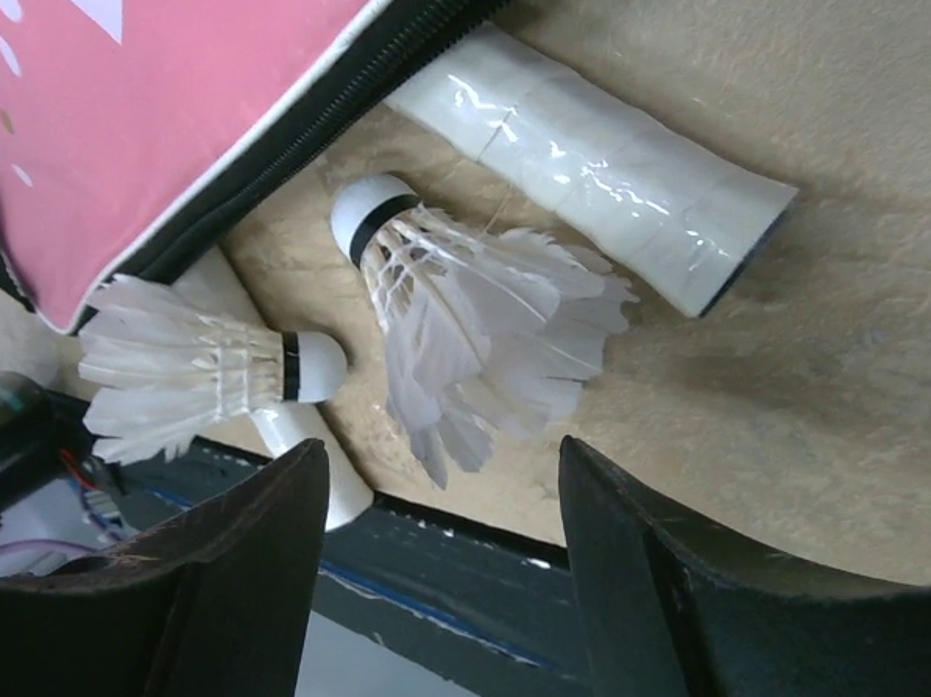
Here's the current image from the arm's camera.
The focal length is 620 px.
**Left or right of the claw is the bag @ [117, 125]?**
left

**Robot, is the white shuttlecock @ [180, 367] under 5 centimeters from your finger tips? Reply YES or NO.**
NO

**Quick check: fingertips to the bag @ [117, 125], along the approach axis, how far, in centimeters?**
8.6

